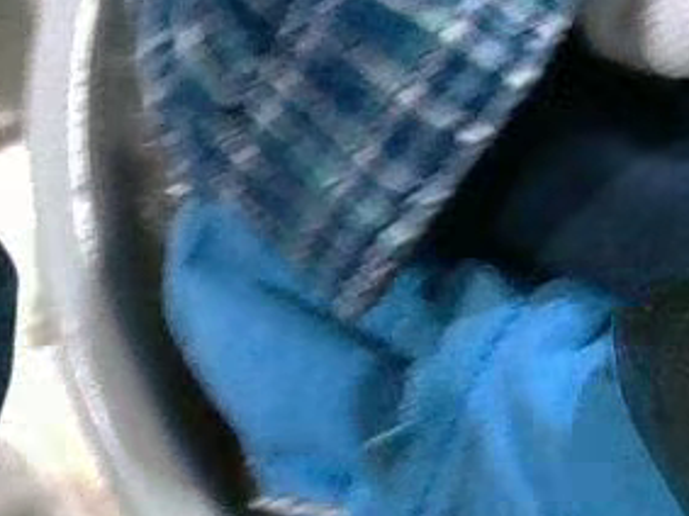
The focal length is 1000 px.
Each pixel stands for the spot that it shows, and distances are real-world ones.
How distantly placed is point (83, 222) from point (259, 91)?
73 mm

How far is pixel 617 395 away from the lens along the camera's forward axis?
0.123m

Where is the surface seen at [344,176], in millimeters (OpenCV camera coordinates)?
(0, -12, 146)

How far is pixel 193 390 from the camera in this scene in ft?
0.646

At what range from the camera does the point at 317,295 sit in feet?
0.541

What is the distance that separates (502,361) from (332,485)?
41 millimetres

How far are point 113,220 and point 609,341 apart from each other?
115 millimetres

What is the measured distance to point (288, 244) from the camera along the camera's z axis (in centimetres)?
15.8

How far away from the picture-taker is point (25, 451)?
79.4 cm

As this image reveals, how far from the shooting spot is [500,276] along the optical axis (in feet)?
0.497

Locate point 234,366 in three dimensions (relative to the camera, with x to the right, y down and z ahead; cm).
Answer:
(-2.0, 1.9, 18.0)

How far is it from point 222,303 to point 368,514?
5.4 centimetres

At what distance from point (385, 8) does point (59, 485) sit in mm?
731

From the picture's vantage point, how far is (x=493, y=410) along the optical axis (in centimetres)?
13.6

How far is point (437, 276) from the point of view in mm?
155

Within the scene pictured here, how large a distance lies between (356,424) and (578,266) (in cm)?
4.3

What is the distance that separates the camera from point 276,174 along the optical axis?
15.2cm

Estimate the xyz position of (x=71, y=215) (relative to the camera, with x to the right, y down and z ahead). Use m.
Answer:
(-0.057, -0.009, 0.201)
